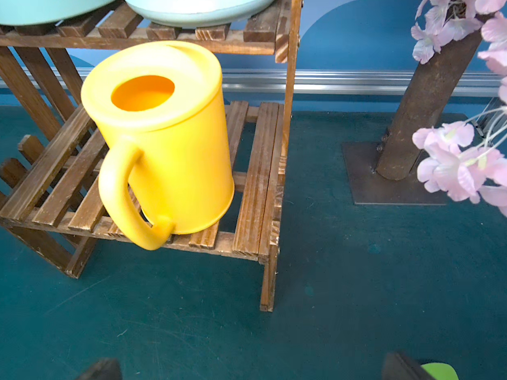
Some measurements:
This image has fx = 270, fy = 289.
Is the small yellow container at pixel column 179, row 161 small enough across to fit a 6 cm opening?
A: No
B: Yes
A

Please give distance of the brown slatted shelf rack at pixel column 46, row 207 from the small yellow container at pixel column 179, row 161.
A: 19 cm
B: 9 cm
A

